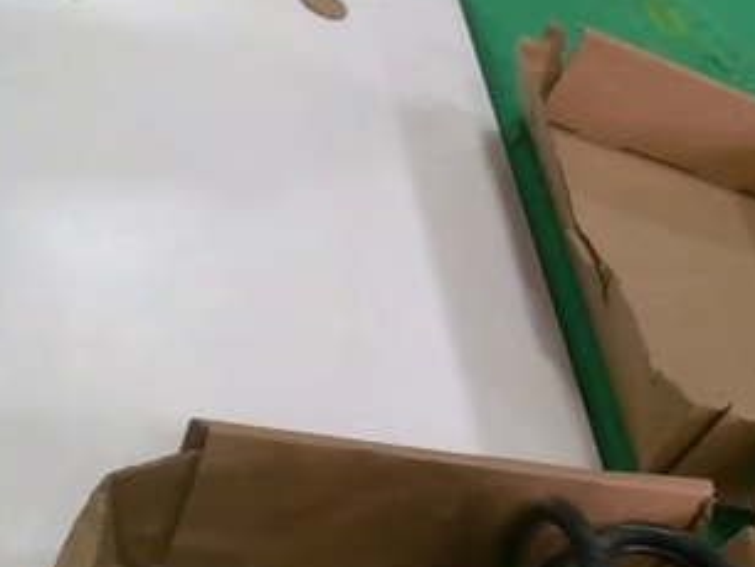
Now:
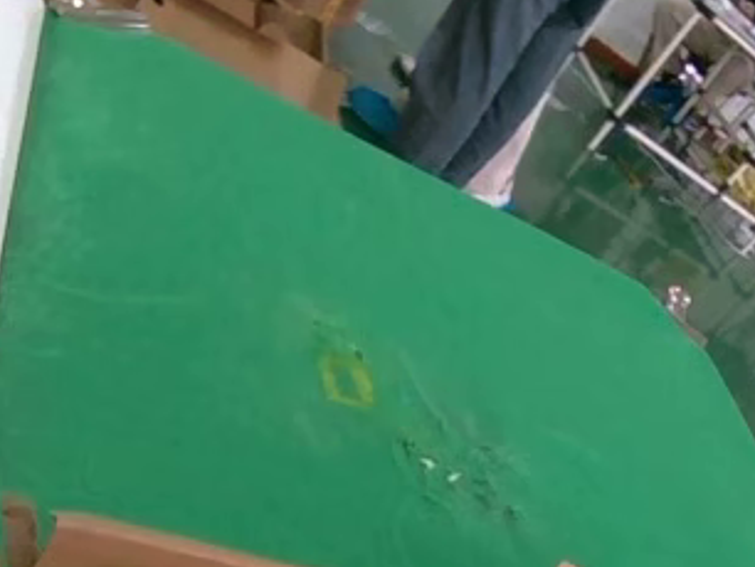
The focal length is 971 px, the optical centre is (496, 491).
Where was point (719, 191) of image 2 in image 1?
out of view
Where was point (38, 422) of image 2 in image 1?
[504, 25]
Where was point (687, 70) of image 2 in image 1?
out of view
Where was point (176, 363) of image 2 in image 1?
out of view
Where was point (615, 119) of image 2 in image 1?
out of view
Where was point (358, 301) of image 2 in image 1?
out of view
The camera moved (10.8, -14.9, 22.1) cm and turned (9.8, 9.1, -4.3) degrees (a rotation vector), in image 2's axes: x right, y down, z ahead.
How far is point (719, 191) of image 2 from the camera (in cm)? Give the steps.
Same point in image 1: out of view, so can't triangulate
Estimated depth ≈ 445.4 cm
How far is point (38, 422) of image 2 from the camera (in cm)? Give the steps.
Same point in image 1: (504, 25)
Lens distortion: small
With the camera's turn undone = (504, 25) rotated by (-9.8, -9.1, 4.3) degrees = (380, 209)
Shift in x = 380 - 38 = 342 px
Pixels from centre = 380 - 496 = -116 px
Depth = (focal length * move right - pixels from centre * move ahead) / shift = (971 * 10.8 - (-116) * 22.1) / 342 = (10486.8 - (-2563.6)) / 342 = 13050.4 / 342 = 38.2 cm
